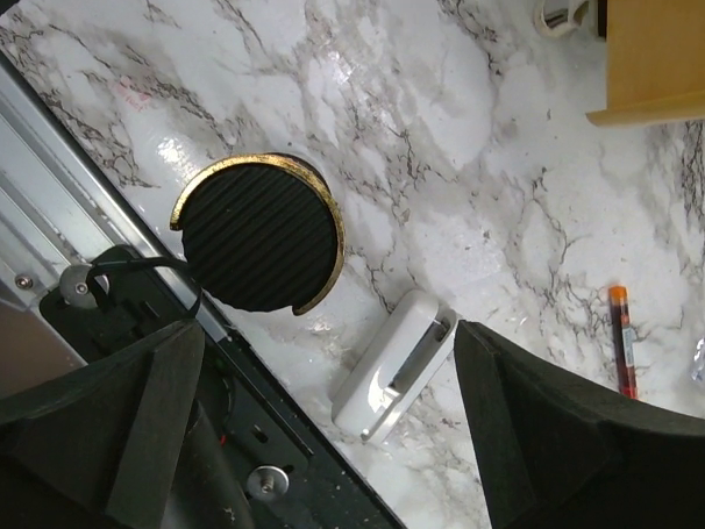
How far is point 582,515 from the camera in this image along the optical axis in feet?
0.23

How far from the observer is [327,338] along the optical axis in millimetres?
305

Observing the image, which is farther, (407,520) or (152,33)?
(407,520)

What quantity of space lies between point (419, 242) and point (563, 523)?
22.6cm

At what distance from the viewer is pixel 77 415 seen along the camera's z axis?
0.259 feet

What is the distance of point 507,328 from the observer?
12.35 inches

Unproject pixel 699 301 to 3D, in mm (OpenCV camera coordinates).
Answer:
(245, 26, 320)

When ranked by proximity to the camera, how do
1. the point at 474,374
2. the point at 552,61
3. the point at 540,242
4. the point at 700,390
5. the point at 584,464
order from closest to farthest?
the point at 584,464
the point at 474,374
the point at 552,61
the point at 540,242
the point at 700,390

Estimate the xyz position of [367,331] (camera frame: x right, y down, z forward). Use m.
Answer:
(0.010, 0.045, 0.306)

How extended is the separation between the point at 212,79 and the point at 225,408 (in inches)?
7.97

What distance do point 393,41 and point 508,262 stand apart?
15.5 centimetres

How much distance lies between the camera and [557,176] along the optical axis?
0.29 meters

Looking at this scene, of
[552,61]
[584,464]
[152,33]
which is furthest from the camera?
[552,61]

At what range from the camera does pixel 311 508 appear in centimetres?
33.4

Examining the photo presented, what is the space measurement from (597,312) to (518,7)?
0.666 ft

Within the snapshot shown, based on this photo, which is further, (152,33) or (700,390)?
(700,390)

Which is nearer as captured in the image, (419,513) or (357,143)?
(357,143)

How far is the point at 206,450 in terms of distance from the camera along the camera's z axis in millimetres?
188

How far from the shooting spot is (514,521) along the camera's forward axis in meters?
0.10

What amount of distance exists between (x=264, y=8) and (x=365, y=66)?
0.211 feet

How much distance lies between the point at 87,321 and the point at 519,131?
11.56 inches

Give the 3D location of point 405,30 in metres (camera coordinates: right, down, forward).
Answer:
(0.030, -0.134, 0.263)

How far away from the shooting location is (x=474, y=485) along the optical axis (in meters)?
0.34
